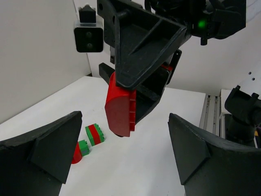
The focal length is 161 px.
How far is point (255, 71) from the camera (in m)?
0.37
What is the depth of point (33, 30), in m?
0.66
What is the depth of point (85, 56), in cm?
96.6
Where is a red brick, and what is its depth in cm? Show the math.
Location: (120, 109)
Edges: (105, 104), (135, 104)
Apparent size = 135 - 105 = 30 px
Actual size: about 2.3 cm
Distance from the camera = focal length * actual size / apparent size = 161 * 2.3 / 30 = 12.3 cm
